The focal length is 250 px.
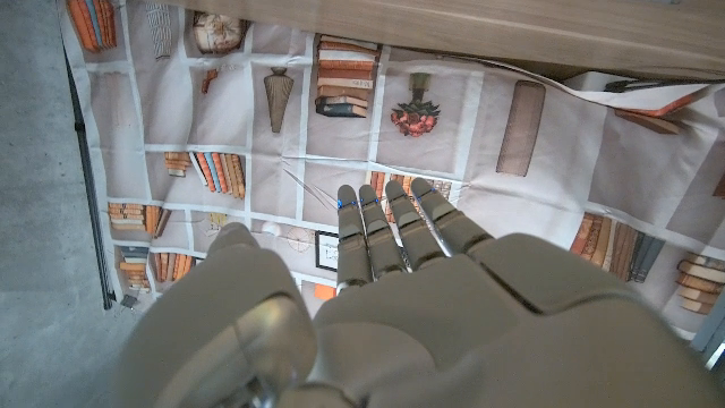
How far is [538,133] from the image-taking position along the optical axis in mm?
453

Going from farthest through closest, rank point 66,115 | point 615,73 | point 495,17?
point 66,115 > point 615,73 > point 495,17

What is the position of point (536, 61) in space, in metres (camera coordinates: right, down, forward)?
(0.317, -0.242, 0.446)

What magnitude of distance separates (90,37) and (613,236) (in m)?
1.286

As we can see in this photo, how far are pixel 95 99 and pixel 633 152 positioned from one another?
1.281 meters

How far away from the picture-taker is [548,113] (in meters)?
0.448

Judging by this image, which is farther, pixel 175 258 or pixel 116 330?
pixel 116 330

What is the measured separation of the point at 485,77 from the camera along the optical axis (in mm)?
472

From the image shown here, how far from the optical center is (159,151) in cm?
70.7

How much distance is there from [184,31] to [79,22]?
31.4cm

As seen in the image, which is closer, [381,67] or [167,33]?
[381,67]

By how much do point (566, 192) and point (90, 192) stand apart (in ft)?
4.237

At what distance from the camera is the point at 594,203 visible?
17.66 inches

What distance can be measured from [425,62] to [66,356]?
57.61 inches

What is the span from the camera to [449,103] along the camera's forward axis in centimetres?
49.3

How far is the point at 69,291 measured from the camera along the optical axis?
2.873ft

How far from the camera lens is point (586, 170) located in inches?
17.53

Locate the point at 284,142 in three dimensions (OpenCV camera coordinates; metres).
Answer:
(-0.173, -0.151, 0.603)

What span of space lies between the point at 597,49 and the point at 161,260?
1.113 m

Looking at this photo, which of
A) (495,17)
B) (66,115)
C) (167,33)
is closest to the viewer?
(495,17)

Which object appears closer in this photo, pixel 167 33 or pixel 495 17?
pixel 495 17

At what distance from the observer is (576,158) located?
44.5 cm

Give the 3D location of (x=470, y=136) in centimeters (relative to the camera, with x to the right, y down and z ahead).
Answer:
(22.3, -13.3, 49.4)
